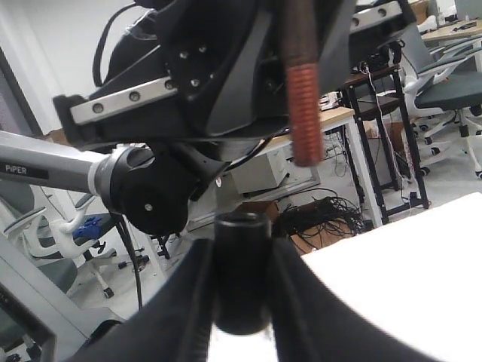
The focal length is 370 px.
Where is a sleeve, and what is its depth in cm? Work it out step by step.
Position in the image: (241, 302)
Endpoints: (238, 335), (244, 212)
Apparent span = √((244 − 238)² + (335 − 212)²) = 123 px
Real span ≈ 3.5 cm
Distance = focal length × real span / apparent span = 370 × 3.5 / 123 = 10.5 cm
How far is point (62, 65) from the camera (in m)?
3.730
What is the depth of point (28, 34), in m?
3.631
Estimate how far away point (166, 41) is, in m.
0.151
